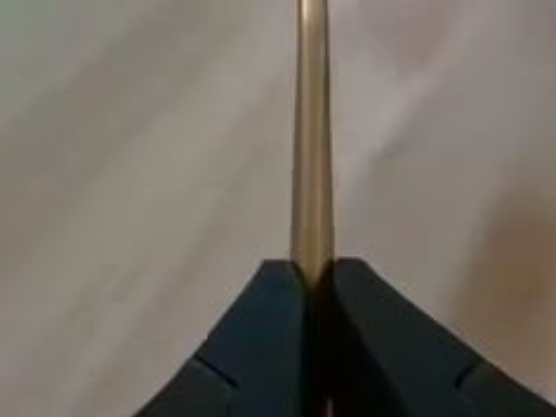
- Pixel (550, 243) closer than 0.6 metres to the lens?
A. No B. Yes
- B
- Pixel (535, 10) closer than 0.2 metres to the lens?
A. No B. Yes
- A
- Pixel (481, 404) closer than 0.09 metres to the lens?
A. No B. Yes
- B
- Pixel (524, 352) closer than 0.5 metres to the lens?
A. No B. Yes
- B
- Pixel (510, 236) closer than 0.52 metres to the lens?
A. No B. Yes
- B
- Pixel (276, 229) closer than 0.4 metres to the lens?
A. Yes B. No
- A
